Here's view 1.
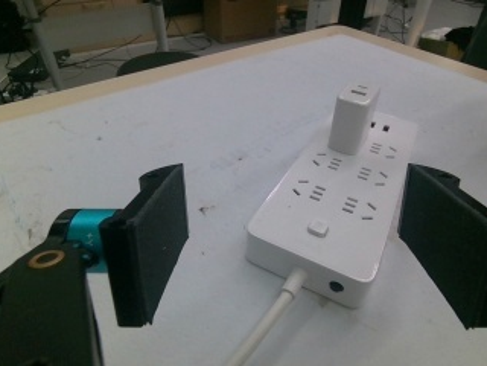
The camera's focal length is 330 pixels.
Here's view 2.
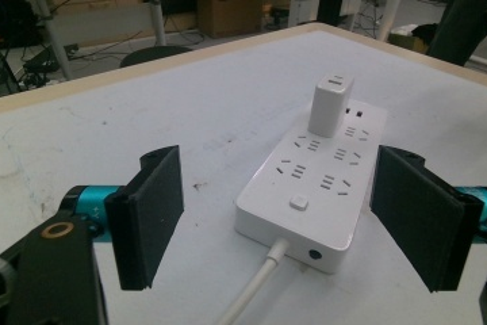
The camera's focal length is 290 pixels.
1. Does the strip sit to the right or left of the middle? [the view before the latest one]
Right.
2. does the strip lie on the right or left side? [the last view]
Right.
